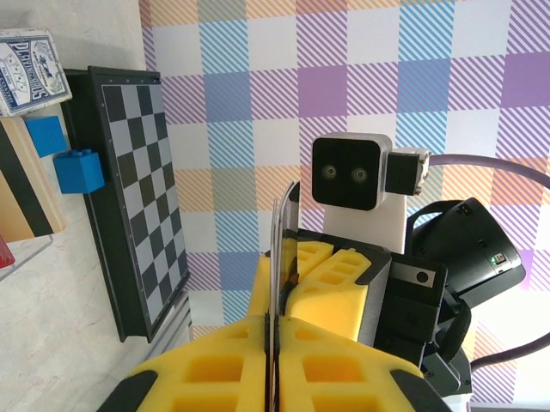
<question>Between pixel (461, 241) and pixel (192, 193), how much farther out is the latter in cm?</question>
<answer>Approximately 44.9 cm</answer>
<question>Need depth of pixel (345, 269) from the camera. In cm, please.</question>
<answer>Approximately 15.5 cm</answer>
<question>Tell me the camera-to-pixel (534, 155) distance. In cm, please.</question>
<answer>Approximately 61.0 cm</answer>
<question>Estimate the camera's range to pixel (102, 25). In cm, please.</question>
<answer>Approximately 44.0 cm</answer>
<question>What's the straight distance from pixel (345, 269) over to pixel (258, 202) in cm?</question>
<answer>Approximately 52.9 cm</answer>
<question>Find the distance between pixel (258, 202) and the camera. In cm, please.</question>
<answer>Approximately 67.9 cm</answer>
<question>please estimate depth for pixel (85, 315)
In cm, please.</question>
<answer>Approximately 39.4 cm</answer>
